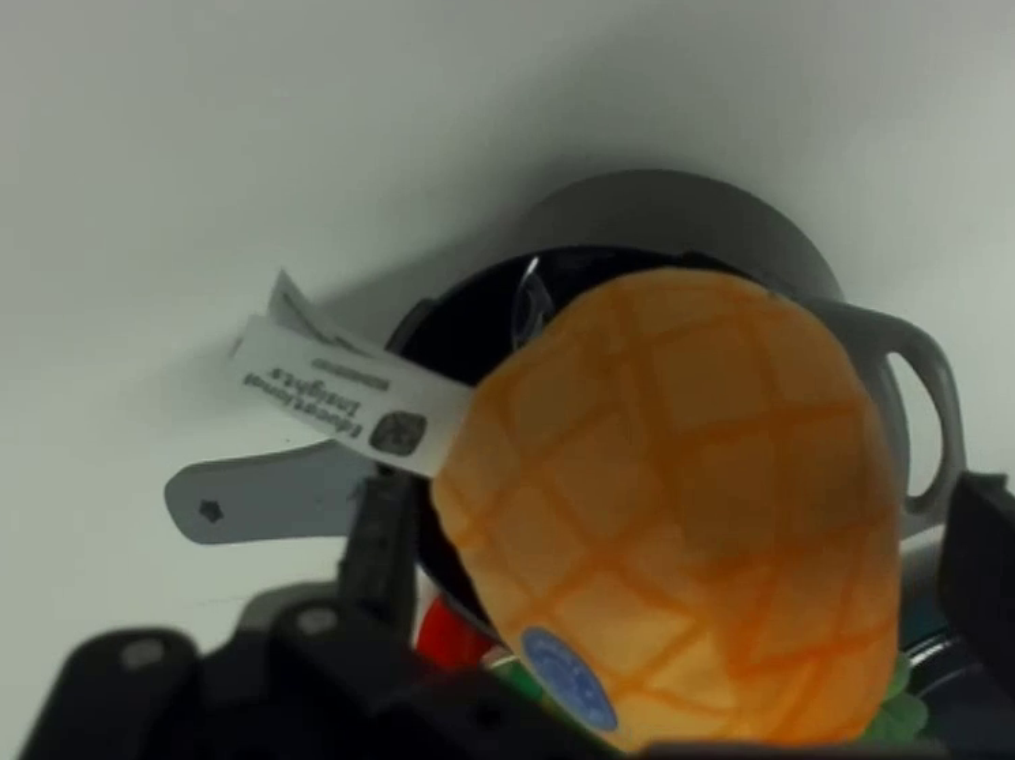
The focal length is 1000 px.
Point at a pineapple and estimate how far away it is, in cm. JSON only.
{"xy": [695, 444], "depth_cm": 15.3}
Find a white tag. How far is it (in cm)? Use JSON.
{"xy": [354, 397], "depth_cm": 17.6}
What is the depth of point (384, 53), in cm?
28.5
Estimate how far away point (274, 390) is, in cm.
17.4
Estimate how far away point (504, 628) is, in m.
0.178
